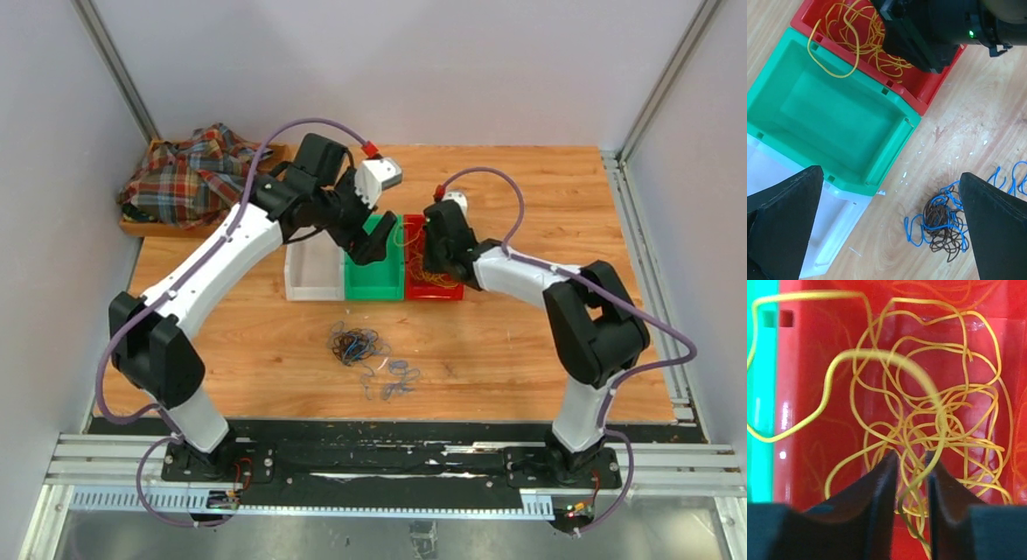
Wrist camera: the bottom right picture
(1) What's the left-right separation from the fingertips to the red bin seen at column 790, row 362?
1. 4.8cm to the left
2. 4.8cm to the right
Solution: 1. 4.8cm to the left
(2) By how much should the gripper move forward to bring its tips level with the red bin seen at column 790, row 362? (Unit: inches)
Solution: 0.4in
